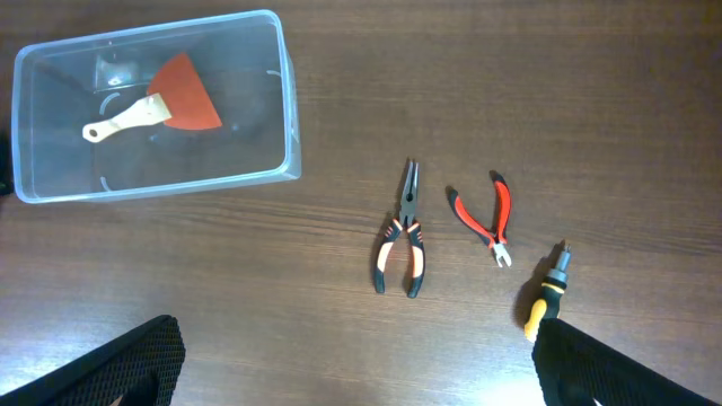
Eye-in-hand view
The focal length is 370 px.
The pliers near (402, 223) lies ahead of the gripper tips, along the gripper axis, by 329mm.
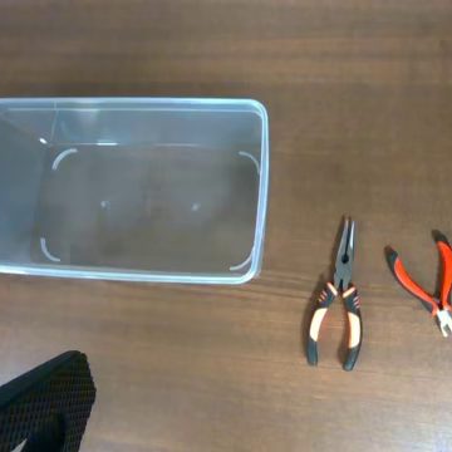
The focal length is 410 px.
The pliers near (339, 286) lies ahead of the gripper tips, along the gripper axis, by 322mm.
